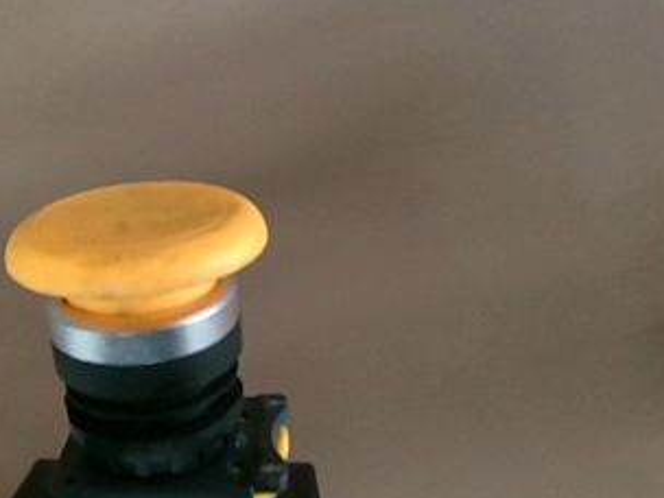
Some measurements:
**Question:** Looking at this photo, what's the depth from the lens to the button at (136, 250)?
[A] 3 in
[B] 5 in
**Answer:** [B] 5 in

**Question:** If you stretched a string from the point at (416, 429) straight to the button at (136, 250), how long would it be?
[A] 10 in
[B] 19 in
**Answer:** [B] 19 in

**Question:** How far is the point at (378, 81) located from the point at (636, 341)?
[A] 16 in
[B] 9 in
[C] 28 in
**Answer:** [B] 9 in

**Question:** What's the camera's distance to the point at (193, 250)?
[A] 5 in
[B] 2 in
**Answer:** [A] 5 in

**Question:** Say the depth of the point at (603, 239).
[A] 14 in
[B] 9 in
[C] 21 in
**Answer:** [C] 21 in

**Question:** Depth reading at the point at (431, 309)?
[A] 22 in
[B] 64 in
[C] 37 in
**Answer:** [A] 22 in

